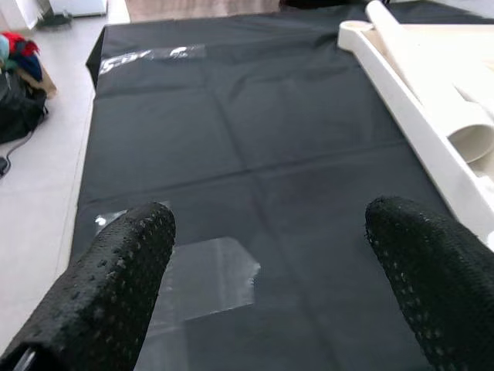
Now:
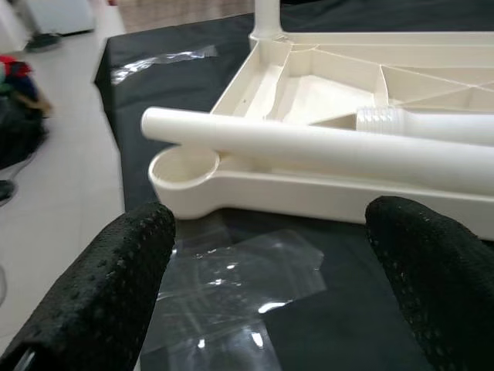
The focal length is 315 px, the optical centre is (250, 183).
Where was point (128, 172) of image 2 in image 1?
[91, 166]
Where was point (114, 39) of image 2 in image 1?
[110, 28]
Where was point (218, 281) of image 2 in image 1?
hidden
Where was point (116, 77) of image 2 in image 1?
[102, 68]
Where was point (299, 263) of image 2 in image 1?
[234, 273]
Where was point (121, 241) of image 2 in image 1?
on the gripper
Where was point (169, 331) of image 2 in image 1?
hidden
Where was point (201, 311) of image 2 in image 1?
hidden
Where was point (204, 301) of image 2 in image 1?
hidden
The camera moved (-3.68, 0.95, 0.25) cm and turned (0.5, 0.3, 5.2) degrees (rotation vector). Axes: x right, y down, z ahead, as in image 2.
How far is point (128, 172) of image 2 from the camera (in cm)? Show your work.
In image 1: (91, 166)
Lens distortion: small
Without the rotation = (91, 166) rotated by (-0.5, -0.3, -5.2) degrees = (88, 183)
Parallax in x = 88 − 128 = -40 px
Pixels from centre = 88 − 250 = -162 px
Depth = (focal length × move right − pixels from centre × move ahead) / parallax = (315 × (-3.68) − (-162) × 0.25) / (-40) = (-1159.2 − (-40.5)) / (-40) = -1118.7 / (-40) = 28.0 cm
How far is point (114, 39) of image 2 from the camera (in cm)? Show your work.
In image 1: (110, 28)
Lens distortion: small
Without the rotation = (110, 28) rotated by (-0.5, -0.3, -5.2) degrees = (95, 44)
Parallax in x = 95 − 114 = -19 px
Pixels from centre = 95 − 250 = -155 px
Depth = (focal length × move right − pixels from centre × move ahead) / parallax = (315 × (-3.68) − (-155) × 0.25) / (-19) = (-1159.2 − (-38.75)) / (-19) = -1120.45 / (-19) = 59.0 cm
